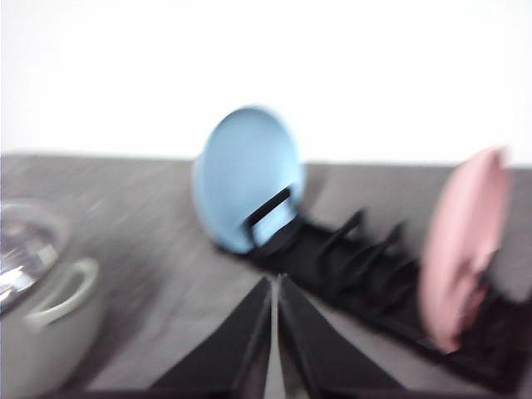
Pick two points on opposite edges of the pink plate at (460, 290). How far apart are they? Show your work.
Actual size ≈ 18.0 cm
Opposite edges: (435, 342), (488, 149)
Size in the image = sqrt((488 - 435)^2 + (342 - 149)^2) = 200 px
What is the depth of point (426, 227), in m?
0.57
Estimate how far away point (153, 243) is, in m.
0.60
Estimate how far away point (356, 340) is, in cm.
42.2
